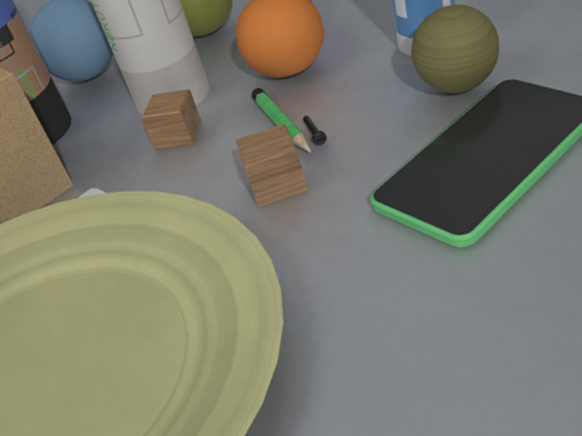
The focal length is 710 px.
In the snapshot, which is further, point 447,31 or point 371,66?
point 371,66

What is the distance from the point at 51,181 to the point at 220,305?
0.630 ft

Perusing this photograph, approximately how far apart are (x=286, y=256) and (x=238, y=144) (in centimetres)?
8.2

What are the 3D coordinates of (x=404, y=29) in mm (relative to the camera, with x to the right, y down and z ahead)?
(83, -138, 524)

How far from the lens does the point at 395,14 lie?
0.526 m

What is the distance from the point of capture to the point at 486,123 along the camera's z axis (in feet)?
1.433

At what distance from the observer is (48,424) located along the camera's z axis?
1.121ft

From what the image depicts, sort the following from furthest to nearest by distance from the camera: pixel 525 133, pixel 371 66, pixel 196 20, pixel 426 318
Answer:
pixel 196 20, pixel 371 66, pixel 525 133, pixel 426 318

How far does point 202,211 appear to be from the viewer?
41.7cm

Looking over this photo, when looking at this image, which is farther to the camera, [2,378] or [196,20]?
[196,20]

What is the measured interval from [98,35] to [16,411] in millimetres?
345

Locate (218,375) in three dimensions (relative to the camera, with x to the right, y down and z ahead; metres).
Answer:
(-0.033, 0.073, 0.331)

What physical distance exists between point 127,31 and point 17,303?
206 mm

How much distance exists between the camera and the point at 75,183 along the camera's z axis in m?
0.506

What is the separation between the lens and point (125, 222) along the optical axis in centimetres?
43.4

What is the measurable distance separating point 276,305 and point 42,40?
362mm

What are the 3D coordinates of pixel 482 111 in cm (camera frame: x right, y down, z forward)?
(12.0, -6.7, 44.7)

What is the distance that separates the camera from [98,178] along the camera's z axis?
0.505m

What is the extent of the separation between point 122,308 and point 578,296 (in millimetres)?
234

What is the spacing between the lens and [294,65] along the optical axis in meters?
0.527

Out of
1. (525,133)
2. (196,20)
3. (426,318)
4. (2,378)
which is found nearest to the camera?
(426,318)

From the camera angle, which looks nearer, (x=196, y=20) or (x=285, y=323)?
(x=285, y=323)

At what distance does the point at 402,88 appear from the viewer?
503mm
